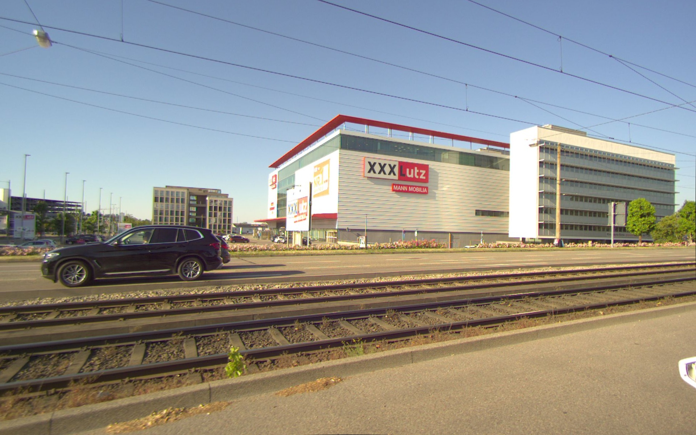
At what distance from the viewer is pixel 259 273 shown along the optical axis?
1174 cm

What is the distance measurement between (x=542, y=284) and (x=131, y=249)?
11.9m

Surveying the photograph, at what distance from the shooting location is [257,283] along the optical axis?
10080 mm

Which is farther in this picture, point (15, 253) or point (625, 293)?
point (15, 253)

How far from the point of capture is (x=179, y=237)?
1085 centimetres

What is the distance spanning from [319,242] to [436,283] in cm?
2200

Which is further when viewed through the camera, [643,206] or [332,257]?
[643,206]

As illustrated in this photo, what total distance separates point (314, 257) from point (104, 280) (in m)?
10.9

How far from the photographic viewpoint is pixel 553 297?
9144 millimetres

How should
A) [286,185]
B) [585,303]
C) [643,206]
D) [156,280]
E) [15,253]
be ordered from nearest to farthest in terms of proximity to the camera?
[585,303] < [156,280] < [15,253] < [286,185] < [643,206]

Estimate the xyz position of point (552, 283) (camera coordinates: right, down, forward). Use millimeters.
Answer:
(6016, 1813, 10647)

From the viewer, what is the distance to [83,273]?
9.64 m

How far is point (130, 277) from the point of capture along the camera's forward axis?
10471mm

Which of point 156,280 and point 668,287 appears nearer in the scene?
point 156,280

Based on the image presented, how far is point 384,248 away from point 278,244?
907cm

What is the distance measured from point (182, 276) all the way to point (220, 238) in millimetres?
1889

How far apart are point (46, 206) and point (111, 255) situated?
87527 mm

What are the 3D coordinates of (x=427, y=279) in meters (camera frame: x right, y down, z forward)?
(2.49, 1.85, 11.59)

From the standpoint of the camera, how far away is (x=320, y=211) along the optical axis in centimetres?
7789

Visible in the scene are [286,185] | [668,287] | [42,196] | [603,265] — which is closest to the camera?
[668,287]

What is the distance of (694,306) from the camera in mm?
6620

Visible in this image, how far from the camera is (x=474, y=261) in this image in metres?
17.0

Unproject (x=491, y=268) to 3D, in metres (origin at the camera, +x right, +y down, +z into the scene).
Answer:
(5.70, 1.88, 14.45)
